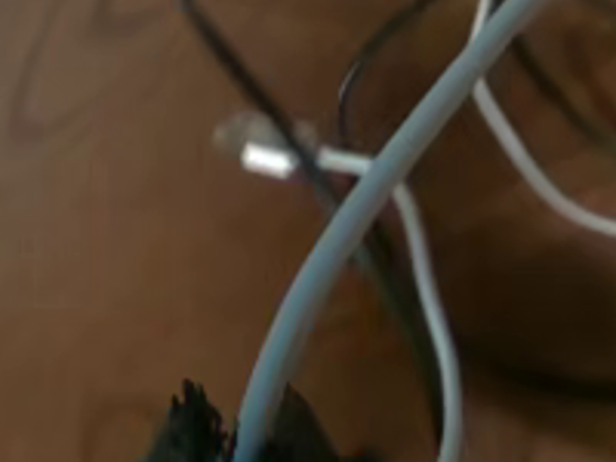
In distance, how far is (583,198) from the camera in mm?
402

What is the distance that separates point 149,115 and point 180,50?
1.75 inches

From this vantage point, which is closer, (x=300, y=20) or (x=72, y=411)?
(x=300, y=20)

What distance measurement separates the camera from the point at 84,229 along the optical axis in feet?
1.999

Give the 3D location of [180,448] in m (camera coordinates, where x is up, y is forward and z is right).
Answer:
(-0.019, 0.088, -0.011)

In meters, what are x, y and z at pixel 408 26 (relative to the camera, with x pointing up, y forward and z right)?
(0.090, 0.440, 0.043)

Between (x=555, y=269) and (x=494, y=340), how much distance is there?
0.142ft

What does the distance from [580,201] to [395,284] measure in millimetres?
98

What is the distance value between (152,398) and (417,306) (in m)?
0.202

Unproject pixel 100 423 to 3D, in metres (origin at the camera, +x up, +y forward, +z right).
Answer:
(-0.118, 0.625, -0.130)

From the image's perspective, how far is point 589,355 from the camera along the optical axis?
0.411 meters

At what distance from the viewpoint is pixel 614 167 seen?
391 millimetres

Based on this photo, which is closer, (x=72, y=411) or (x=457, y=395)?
(x=457, y=395)

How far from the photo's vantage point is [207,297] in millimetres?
547

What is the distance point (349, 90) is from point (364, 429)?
160 millimetres

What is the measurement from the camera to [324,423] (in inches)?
19.84

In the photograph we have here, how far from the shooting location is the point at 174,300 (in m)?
0.566

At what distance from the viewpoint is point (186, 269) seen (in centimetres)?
55.5

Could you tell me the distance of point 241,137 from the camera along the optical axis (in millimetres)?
514

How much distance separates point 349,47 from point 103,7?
0.597ft
